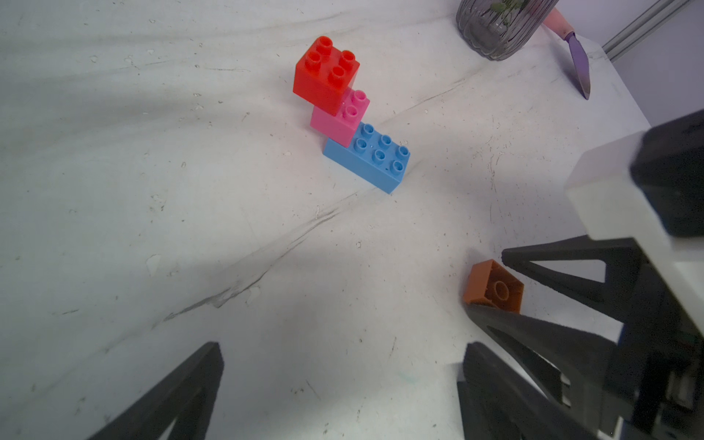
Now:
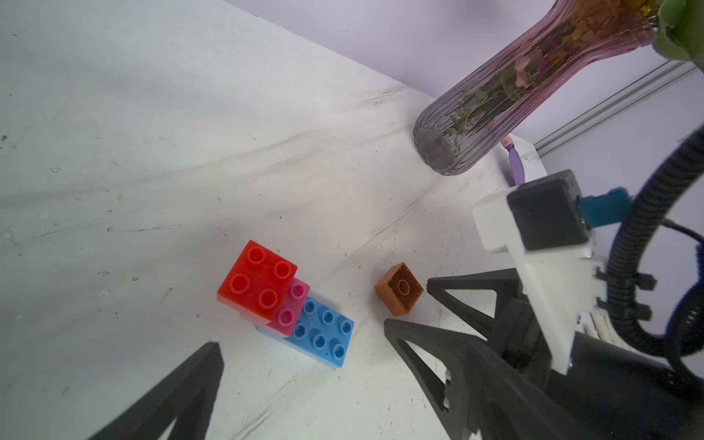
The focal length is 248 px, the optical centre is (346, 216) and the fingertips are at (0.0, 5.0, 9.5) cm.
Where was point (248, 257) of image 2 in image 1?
[320, 42]
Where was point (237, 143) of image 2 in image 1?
[288, 15]
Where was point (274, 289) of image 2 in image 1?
[342, 67]
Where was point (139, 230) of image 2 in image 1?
[218, 69]
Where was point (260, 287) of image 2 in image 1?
[331, 63]
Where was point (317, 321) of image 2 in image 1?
[376, 143]
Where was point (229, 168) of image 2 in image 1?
[284, 33]
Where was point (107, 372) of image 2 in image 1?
[210, 158]
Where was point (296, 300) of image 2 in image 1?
[359, 102]
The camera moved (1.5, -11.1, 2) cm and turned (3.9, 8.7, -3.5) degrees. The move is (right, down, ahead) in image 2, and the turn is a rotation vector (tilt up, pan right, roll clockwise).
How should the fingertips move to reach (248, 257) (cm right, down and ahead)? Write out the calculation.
In image 1: (320, 42)
Lens distortion: small
With the camera's turn undone = (320, 42) rotated by (-3.9, -8.7, 3.5) degrees = (293, 60)
Shift in y = 60 - 257 = -197 px
Pixels from centre = 60 - 216 = -156 px
Depth = (focal length * move down - pixels from centre * move ahead) / shift = (248 * (-11.1) - (-156) * 2) / (-197) = (-2752.8 - (-312)) / (-197) = -2440.8 / (-197) = 12.4 cm
Right of the camera ~ -4.9 cm
Down from the camera ~ 1.9 cm
From the fingertips = (right, down, depth) - fingertips = (-4.9, 1.9, 12.4) - (0.0, 5.0, 9.5) = (-4.9, -3.1, 2.9) cm
Is that point where the fingertips would close? no
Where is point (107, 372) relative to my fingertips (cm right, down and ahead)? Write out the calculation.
In image 1: (210, 158)
Lens distortion: small
With the camera's turn undone = (210, 158) rotated by (-3.9, -8.7, 3.5) degrees = (163, 161)
Shift in y = 161 - 372 = -211 px
Pixels from centre = 161 - 216 = -55 px
Depth = (focal length * move down - pixels from centre * move ahead) / shift = (248 * (-11.1) - (-55) * 2) / (-211) = (-2752.8 - (-110)) / (-211) = -2642.8 / (-211) = 12.5 cm
Right of the camera ~ -12.1 cm
Down from the camera ~ 7.4 cm
From the fingertips = (right, down, depth) - fingertips = (-12.1, 7.4, 12.5) - (0.0, 5.0, 9.5) = (-12.1, 2.4, 3.0) cm
Is that point where the fingertips would close? no
